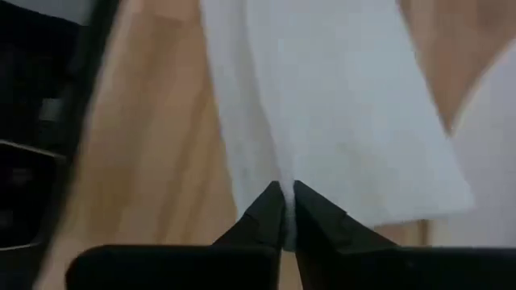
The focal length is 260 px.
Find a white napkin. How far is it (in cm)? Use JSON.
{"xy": [330, 123], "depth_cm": 14.5}
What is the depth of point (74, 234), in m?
0.134
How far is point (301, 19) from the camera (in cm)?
15.9
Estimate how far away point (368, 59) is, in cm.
15.5
